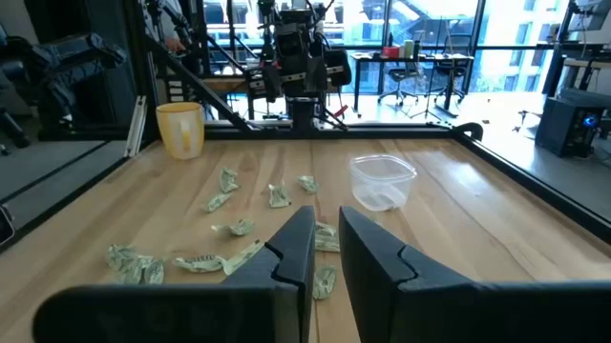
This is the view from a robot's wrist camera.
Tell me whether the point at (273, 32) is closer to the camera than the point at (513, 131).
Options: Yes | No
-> Yes
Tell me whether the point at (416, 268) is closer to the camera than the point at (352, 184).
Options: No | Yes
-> Yes
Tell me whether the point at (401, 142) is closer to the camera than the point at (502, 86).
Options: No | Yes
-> Yes
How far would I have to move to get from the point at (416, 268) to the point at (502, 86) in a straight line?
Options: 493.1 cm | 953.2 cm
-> 493.1 cm
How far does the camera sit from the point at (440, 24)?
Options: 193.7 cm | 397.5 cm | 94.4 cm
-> 397.5 cm
